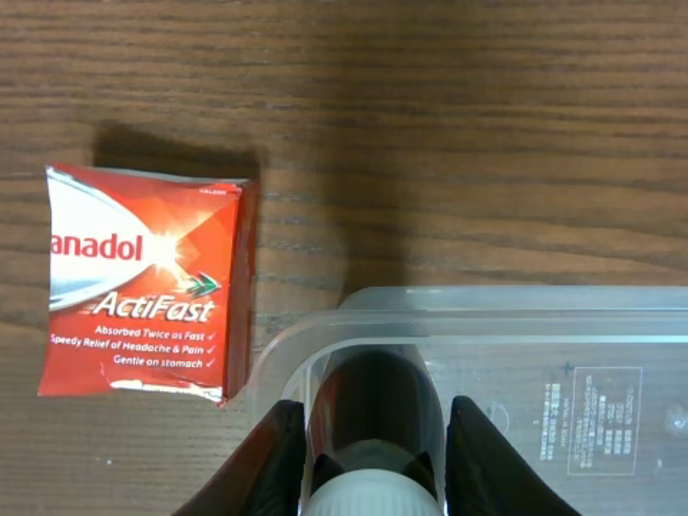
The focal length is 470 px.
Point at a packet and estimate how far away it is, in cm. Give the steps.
Pixel: (152, 230)
Opposite edges: (144, 389), (152, 174)
Span in the image = √((152 − 144)² + (389 − 174)²) = 215 px
Real span ≈ 7.5 cm
Depth = focal length × real span ÷ span in the image = 470 × 7.5 ÷ 215 = 16.4 cm
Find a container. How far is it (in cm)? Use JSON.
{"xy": [639, 384], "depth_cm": 20.0}
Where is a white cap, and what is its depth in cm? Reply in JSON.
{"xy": [369, 492], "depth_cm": 7.1}
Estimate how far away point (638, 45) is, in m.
0.186
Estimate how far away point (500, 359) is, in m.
0.199
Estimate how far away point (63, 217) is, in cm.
15.7
